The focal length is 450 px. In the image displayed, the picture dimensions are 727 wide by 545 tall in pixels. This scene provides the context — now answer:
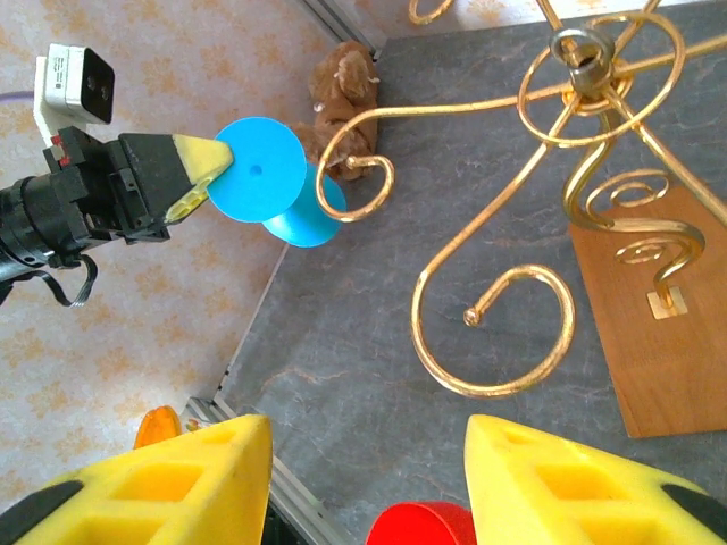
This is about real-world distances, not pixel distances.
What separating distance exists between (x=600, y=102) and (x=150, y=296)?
71.4 centimetres

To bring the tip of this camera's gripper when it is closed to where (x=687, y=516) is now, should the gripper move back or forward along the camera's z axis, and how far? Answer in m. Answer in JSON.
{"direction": "back", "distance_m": 0.037}

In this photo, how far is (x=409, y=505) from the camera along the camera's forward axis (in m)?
0.331

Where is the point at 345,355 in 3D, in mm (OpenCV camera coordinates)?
(-31, 121, 618)

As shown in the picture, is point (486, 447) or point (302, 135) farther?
point (302, 135)

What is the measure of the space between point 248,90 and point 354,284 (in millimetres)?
376

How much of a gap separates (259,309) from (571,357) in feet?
1.685

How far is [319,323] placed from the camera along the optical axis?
671 mm

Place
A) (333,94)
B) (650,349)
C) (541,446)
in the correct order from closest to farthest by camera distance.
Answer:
(541,446) < (650,349) < (333,94)

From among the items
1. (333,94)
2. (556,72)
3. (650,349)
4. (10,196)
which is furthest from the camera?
(333,94)

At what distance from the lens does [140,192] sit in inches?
11.50

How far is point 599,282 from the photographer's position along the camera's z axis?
42.5cm

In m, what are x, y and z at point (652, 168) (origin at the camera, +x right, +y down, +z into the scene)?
(0.290, -0.102, 0.449)

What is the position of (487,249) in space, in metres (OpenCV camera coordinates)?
(0.144, -0.024, 0.535)

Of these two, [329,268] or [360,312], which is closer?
[360,312]

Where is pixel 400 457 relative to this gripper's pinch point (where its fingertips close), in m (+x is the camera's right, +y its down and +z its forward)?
(0.037, 0.185, 0.424)

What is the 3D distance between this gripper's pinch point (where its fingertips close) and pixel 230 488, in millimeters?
33

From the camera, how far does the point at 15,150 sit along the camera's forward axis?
1.807ft

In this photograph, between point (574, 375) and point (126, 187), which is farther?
point (574, 375)

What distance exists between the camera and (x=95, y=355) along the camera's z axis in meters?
0.682

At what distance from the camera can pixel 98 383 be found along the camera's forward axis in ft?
2.285

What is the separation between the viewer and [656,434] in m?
0.360

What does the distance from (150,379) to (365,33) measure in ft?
2.367

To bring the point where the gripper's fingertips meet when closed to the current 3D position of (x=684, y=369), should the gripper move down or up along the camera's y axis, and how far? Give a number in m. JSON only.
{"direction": "down", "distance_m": 0.048}

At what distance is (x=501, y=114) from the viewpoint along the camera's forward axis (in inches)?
23.18

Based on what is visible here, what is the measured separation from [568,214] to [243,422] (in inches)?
8.85

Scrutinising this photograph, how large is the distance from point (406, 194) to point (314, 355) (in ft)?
0.893
